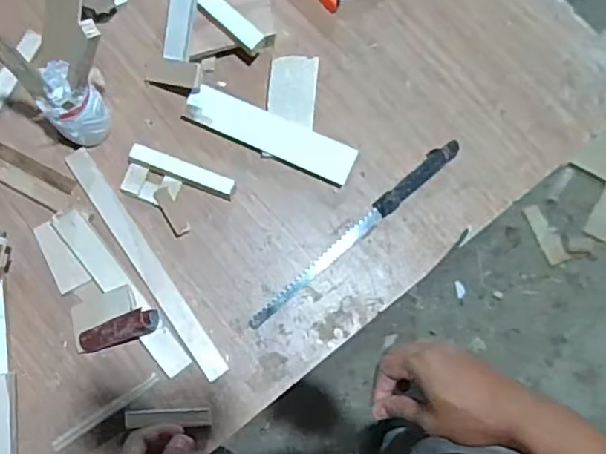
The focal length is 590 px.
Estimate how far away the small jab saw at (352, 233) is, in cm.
67.9
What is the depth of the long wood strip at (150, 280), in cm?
69.8
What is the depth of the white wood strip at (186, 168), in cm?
69.3
